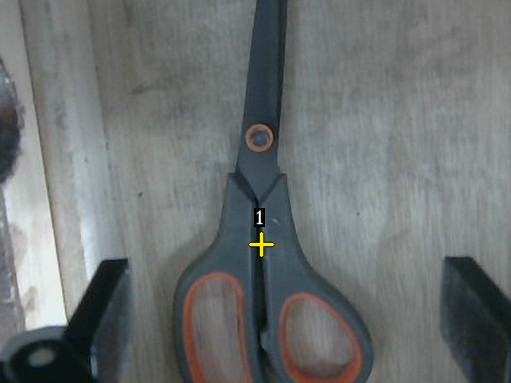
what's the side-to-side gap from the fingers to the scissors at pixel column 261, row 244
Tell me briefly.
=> Something like 0.007 meters to the left.
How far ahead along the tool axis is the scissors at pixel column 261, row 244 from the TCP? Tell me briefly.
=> Close to 0.061 meters.
